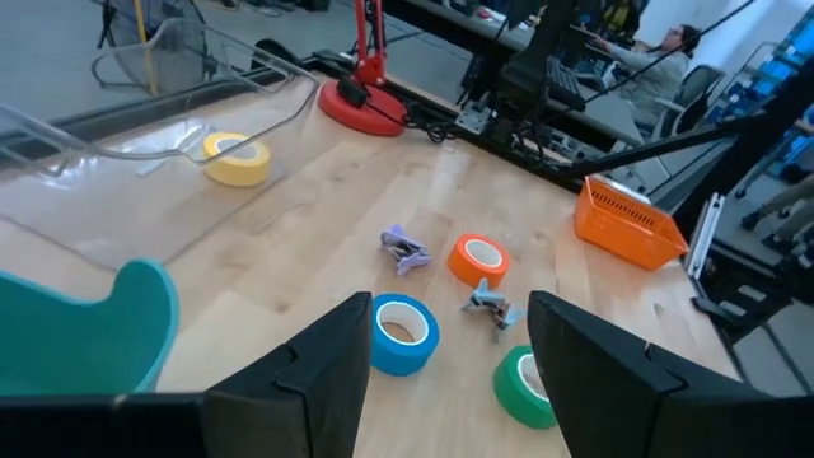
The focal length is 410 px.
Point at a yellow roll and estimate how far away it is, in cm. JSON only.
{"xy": [238, 171], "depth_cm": 40.4}
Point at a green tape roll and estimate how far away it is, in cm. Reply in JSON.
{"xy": [518, 386], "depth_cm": 31.3}
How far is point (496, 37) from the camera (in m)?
0.960
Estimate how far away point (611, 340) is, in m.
0.075
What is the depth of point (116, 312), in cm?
17.6
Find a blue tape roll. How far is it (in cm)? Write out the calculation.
Pixel: (400, 356)
Endpoints: (404, 376), (406, 297)
Size in pixels = √((406 − 404)² + (376 − 297)²) = 79 px
True size ≈ 6.3 cm
Distance from the camera = focal length × true size / size in pixels = 410 × 6.3 / 79 = 32.7 cm
